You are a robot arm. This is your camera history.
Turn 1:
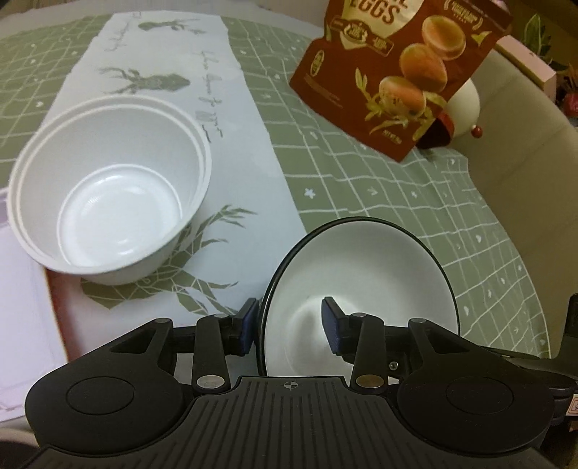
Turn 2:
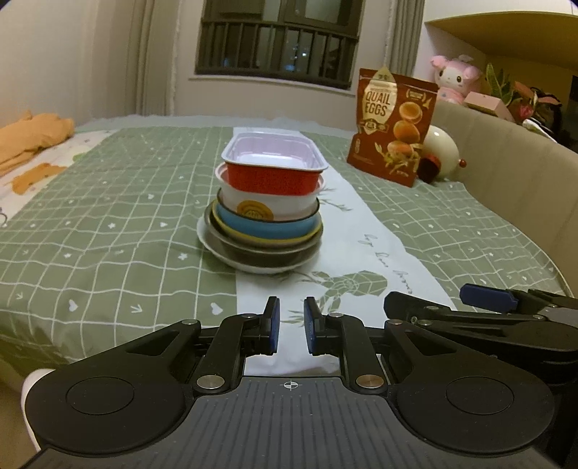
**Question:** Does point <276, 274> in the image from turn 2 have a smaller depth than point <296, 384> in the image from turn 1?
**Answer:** No

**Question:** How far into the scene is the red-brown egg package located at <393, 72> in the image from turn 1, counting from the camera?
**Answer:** 33 cm

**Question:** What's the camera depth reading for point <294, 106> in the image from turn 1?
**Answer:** 39 cm

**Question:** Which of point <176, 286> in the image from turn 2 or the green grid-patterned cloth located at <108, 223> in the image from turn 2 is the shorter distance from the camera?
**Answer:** Point <176, 286> in the image from turn 2

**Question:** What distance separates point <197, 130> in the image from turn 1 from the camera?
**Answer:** 18 cm

